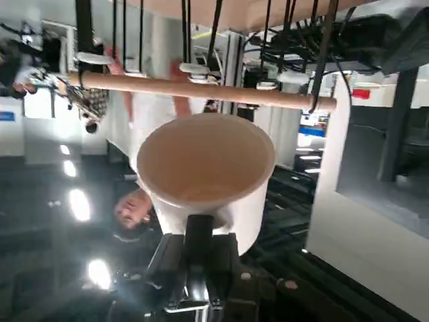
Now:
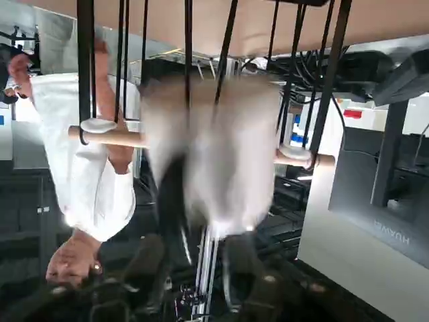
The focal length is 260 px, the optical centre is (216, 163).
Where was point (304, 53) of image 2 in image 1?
[308, 21]
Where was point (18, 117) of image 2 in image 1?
[27, 114]
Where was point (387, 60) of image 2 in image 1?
[395, 23]
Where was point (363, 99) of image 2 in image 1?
[370, 69]
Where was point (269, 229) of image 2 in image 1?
[278, 222]
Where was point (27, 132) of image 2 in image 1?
[36, 128]
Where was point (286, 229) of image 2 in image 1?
[295, 221]
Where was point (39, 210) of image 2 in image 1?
[50, 203]
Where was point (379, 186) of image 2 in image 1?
[387, 161]
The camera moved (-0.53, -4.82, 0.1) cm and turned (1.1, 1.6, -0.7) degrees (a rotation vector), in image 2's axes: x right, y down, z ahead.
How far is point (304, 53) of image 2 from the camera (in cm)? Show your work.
Match in image 1: (308, 21)
Lens distortion: small
Without the rotation = (308, 21) rotated by (-1.1, -1.6, 0.7) degrees = (301, 30)
Disparity in y = 30 − 53 = -23 px
Pixels from centre = 30 − 163 = -133 px
Depth = (focal length × move down − pixels from centre × move ahead) ÷ disparity = (260 × (-4.82) − (-133) × 0.1) ÷ (-23) = (-1253.2 − (-13.3)) ÷ (-23) = -1239.9 ÷ (-23) = 53.9 cm
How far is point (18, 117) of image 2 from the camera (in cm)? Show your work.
Match in image 1: (27, 114)
Lens distortion: small
Without the rotation = (27, 114) rotated by (-1.1, -1.6, 0.7) degrees = (17, 116)
Disparity in x = 17 − 18 = -1 px, too small to triangulate
Depth by eye ≈ 527.2 cm
